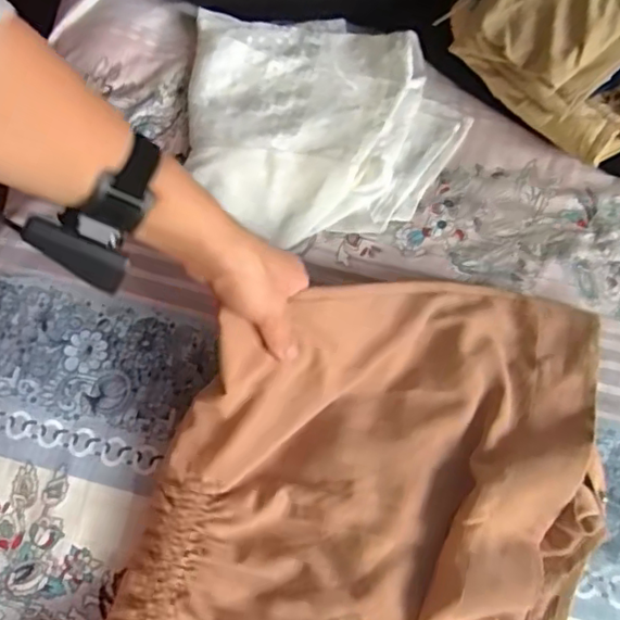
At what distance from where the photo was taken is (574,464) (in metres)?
0.517

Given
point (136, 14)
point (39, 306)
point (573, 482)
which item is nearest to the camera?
point (573, 482)

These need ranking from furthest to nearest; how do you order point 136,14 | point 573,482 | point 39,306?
1. point 136,14
2. point 39,306
3. point 573,482

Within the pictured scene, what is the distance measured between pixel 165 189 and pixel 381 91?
0.340 m

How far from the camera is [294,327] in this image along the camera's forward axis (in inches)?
19.43

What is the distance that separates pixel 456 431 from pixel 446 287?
0.420ft

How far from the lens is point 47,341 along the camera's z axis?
0.567 meters

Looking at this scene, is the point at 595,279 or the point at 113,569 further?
the point at 595,279

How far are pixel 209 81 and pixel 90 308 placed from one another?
255mm

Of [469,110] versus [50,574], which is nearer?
[50,574]

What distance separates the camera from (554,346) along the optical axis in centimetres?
56.5

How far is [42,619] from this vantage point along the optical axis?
50.5cm

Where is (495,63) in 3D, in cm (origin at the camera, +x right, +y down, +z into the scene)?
(16.9, -22.6, 60.5)

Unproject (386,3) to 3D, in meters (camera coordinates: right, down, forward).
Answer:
(0.074, -0.302, 0.646)

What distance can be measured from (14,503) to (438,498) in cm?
34.9

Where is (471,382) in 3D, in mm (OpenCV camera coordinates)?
(133, 60, 543)

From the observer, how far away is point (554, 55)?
550 mm

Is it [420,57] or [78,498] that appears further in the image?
[420,57]

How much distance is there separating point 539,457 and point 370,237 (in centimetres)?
24.2

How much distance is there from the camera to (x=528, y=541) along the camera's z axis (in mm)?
510

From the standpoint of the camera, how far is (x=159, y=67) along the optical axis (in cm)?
65.9

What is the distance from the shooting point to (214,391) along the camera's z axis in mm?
510

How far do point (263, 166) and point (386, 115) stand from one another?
0.442ft
